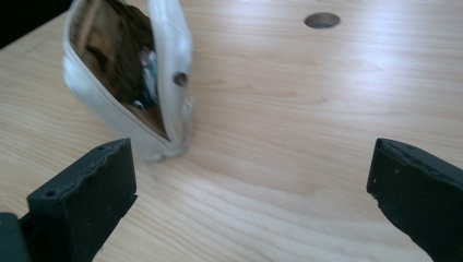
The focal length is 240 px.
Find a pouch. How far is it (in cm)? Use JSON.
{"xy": [128, 58], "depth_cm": 26.6}
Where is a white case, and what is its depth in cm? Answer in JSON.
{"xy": [155, 146], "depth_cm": 20.8}
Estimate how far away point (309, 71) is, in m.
0.272
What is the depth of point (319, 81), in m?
0.259
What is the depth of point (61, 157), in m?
0.247
